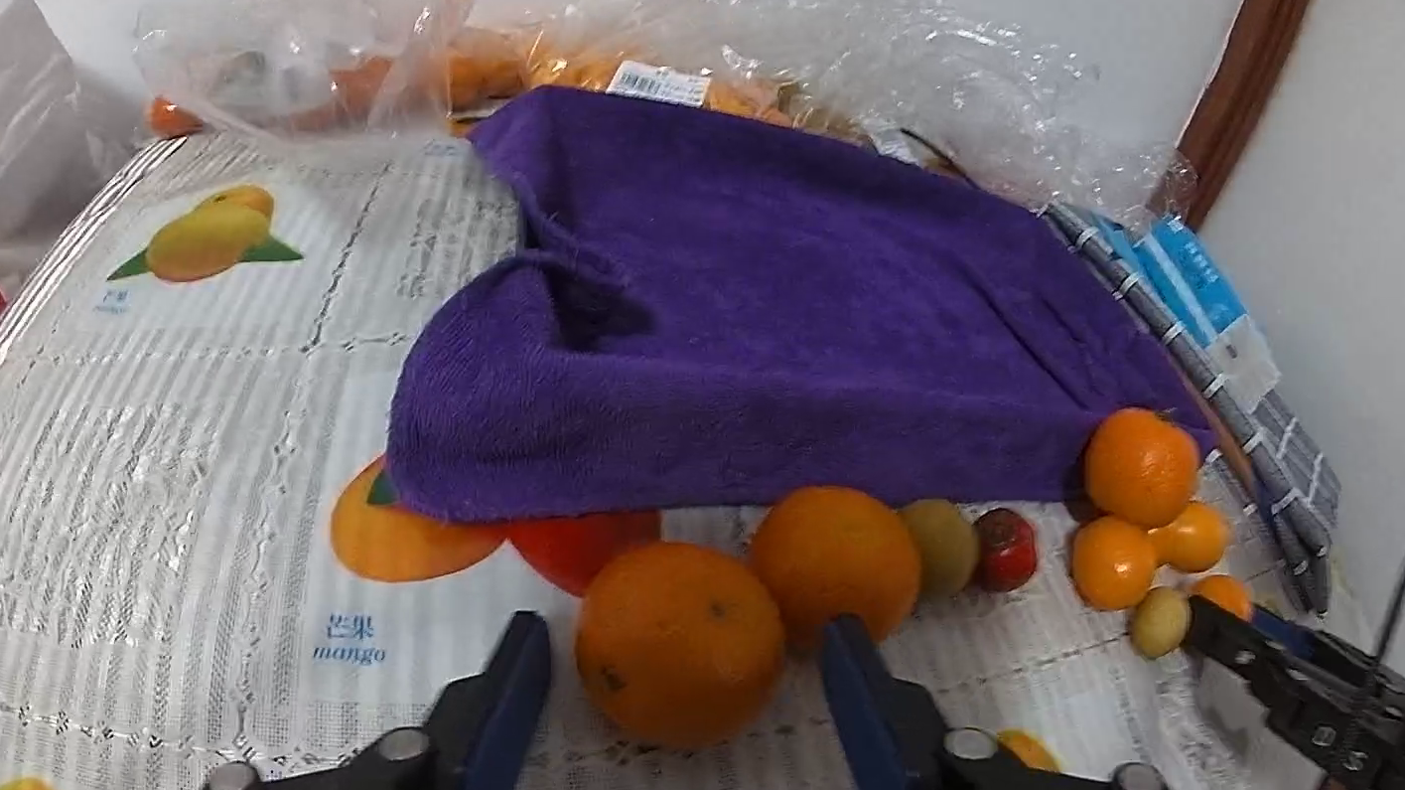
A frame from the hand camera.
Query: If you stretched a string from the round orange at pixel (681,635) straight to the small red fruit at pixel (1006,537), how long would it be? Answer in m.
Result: 0.11 metres
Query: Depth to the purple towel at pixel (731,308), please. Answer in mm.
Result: 213 millimetres
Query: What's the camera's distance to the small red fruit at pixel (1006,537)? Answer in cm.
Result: 16 centimetres
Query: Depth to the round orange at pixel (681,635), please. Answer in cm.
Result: 10 centimetres
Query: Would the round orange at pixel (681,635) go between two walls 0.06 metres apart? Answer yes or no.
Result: yes
